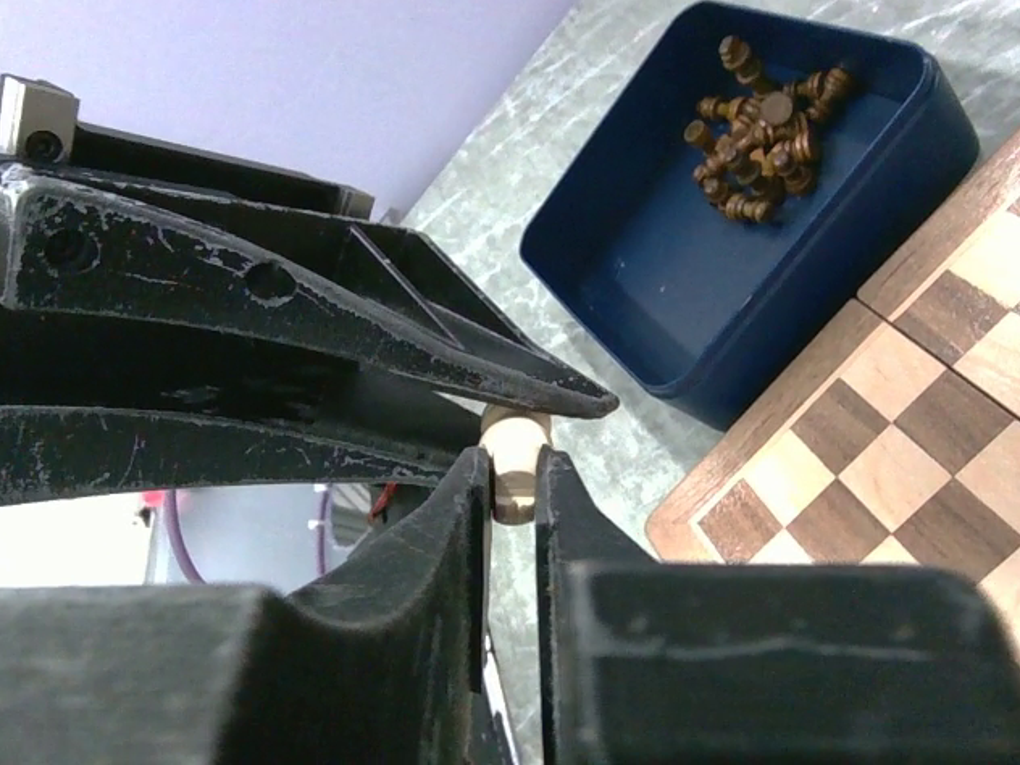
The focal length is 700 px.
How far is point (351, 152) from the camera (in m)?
0.68
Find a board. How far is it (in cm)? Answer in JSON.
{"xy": [980, 438], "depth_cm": 24.6}
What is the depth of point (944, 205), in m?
0.29
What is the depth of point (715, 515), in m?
0.31
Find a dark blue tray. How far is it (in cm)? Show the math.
Location: (699, 292)
Opposite edges: (594, 335), (878, 37)
Apparent size = √((878 − 594)² + (335 − 37)²) = 412 px
Physical size ≈ 21.3 cm
Distance from the camera = focal length × physical size / apparent size = 700 × 21.3 / 412 = 36.2 cm
